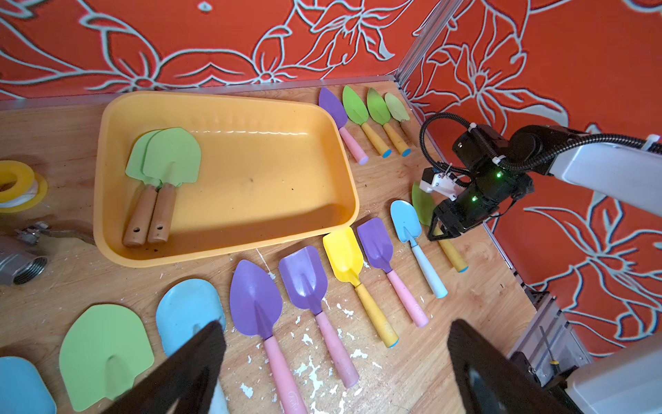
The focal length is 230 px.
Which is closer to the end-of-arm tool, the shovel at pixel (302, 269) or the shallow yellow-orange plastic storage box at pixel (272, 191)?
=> The shovel.
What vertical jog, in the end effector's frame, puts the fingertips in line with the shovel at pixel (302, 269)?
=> Down by 18.1 cm.
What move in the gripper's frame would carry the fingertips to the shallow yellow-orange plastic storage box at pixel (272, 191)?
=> Left by 11.6 cm / down by 9.5 cm / forward by 33.1 cm.
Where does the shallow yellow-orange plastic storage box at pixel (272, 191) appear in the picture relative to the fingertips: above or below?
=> Above.
